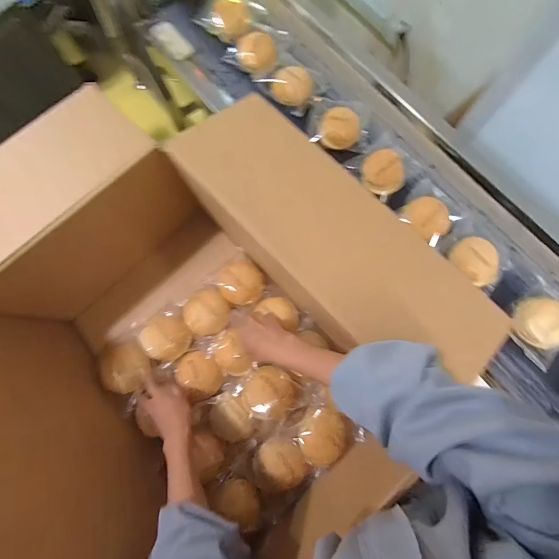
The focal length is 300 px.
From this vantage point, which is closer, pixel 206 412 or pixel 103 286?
pixel 206 412

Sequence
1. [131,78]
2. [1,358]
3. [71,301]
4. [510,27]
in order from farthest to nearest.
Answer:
[131,78] > [510,27] > [71,301] > [1,358]

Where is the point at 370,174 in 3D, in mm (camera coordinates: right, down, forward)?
(210, -242, 688)

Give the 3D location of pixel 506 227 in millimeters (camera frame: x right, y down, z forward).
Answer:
(515, -118, 675)

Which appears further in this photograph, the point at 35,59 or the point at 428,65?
the point at 428,65

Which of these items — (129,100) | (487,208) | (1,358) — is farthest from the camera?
(129,100)

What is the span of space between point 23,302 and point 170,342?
0.845 ft

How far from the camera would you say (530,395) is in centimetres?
59.3

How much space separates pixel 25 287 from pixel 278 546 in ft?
2.10

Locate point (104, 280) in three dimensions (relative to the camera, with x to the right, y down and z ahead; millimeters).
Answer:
(-376, 3, 637)

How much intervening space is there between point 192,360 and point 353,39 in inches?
78.83

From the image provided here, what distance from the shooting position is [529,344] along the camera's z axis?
1.966 ft

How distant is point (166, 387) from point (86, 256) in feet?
1.00

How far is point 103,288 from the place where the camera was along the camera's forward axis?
64.0 cm

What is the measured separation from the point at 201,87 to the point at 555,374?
1.08 m

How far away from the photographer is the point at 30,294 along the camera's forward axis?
1.724 feet

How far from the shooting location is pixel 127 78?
5.153 ft

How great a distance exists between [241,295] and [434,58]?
1.70 meters

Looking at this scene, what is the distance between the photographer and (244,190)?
0.48 meters

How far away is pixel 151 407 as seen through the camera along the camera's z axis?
1.736 ft

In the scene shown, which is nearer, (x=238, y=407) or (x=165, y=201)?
(x=238, y=407)

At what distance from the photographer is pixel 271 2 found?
0.84 m

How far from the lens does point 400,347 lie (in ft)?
1.19
